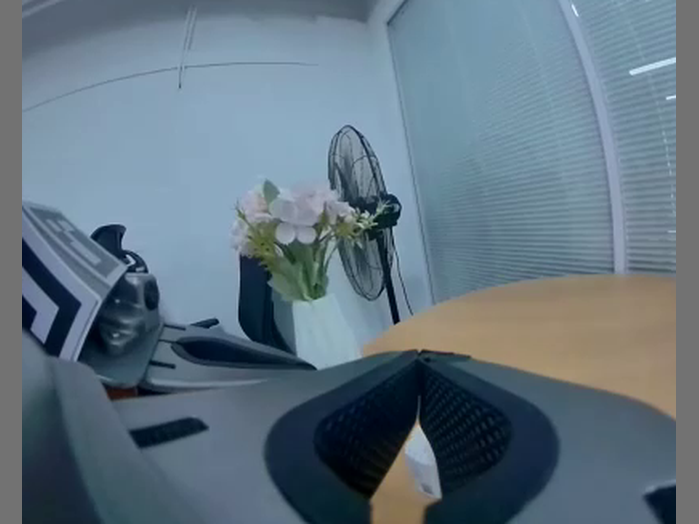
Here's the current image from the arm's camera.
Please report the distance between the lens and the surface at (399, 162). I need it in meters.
1.48
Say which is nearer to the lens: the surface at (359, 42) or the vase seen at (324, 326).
vase seen at (324, 326)
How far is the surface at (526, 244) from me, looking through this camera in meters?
0.78
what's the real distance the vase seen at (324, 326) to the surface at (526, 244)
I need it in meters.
0.90
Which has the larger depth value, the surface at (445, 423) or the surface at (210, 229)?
surface at (210, 229)
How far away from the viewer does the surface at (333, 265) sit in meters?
1.56
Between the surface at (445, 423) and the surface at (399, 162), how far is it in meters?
1.60
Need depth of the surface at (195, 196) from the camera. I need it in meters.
1.35
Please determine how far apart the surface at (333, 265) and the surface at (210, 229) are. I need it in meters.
0.76
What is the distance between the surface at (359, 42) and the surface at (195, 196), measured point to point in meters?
1.59
